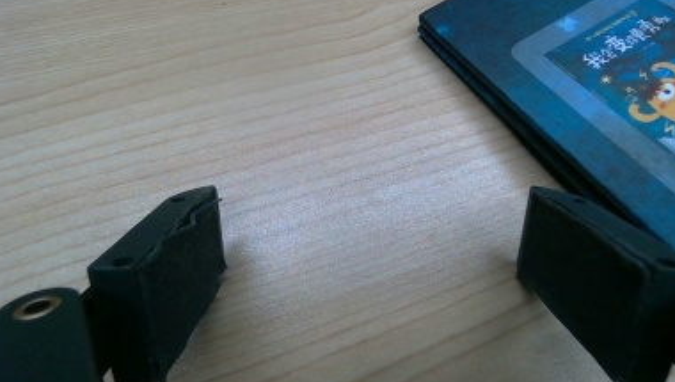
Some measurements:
Which of these is closer to the viewer: the spot at (80, 134) or the spot at (354, 345)?
=> That's the spot at (354, 345).
Need depth of the dark blue book @ (597, 71) from the camera.
=> Looks like 113 mm.
What depth would a depth sensor at the camera report for the spot at (649, 171)?
=> Estimated at 98 mm.
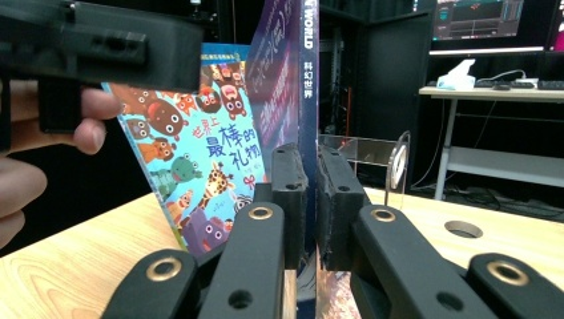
Which of these is closer to the viewer: the purple magazine @ (307, 100) or the spot at (228, 186)?
=> That's the purple magazine @ (307, 100).
Need depth of the spot at (464, 124) from the camera.
=> Looks like 1745 mm.
What depth would a depth sensor at the camera report for the spot at (88, 180)?
=> Estimated at 1101 mm.
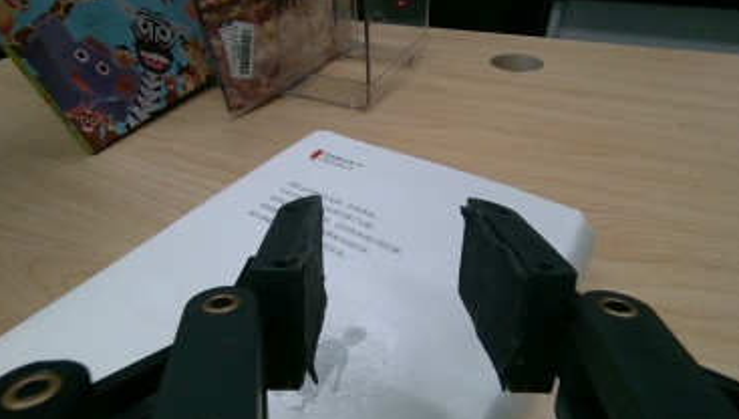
Which of these is closer to the viewer: the white book @ (375, 184) or the spot at (673, 150)?
=> That's the white book @ (375, 184).
Need depth of the picture book @ (97, 47) from the camera.
=> Looks like 319 mm.
What depth would a depth sensor at the camera report for the spot at (121, 194)?
=> Estimated at 274 mm.
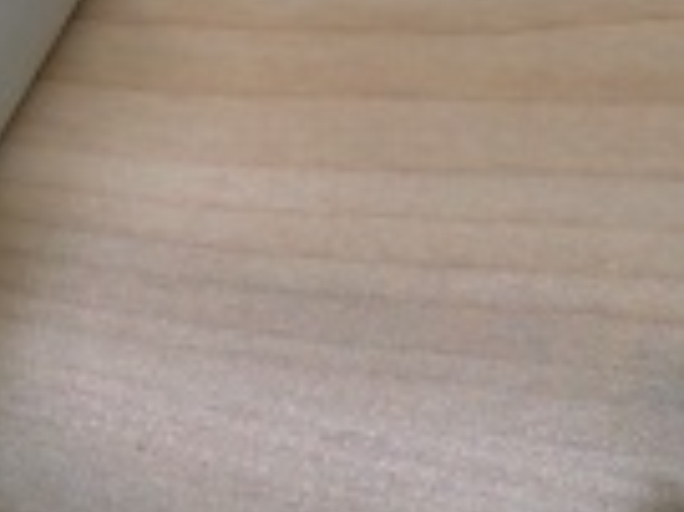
Which of these is closer to the viewer: the spot at (93, 372) or the spot at (433, 73)?
=> That's the spot at (93, 372).
Need depth of the spot at (539, 321) from the camera.
=> Looks like 117 mm.
What depth would a depth sensor at the camera report for the spot at (423, 225)?
=> Estimated at 122 mm.
